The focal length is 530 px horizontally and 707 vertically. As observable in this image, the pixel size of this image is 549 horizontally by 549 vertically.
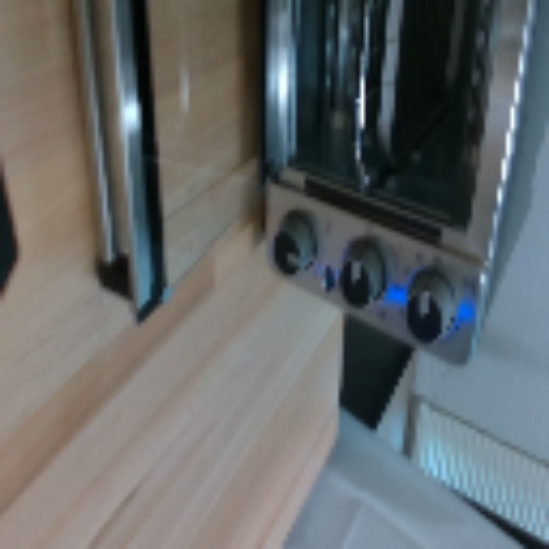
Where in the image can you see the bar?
(122, 160)

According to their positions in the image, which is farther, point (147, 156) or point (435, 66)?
point (435, 66)

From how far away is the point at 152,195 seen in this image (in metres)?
0.334

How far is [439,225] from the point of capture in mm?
400

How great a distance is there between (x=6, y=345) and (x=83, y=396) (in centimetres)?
7.1

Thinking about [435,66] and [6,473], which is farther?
[435,66]

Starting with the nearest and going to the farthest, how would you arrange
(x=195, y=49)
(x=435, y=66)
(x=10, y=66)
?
1. (x=10, y=66)
2. (x=195, y=49)
3. (x=435, y=66)

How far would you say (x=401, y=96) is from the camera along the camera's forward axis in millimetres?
449

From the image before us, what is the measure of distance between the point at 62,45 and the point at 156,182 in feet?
0.256

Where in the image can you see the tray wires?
(362,109)

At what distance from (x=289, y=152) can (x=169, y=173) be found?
4.65 inches

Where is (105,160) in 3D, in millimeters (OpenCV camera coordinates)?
(-102, -50, 318)

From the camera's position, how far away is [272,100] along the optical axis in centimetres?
44.2

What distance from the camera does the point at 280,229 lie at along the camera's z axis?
452 millimetres

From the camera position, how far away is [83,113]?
12.33 inches

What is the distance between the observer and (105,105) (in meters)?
0.307

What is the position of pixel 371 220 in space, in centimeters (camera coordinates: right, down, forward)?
(7.7, -3.1, 42.5)

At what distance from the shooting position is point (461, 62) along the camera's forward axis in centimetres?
57.5

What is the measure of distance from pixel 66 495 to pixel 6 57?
0.712 feet
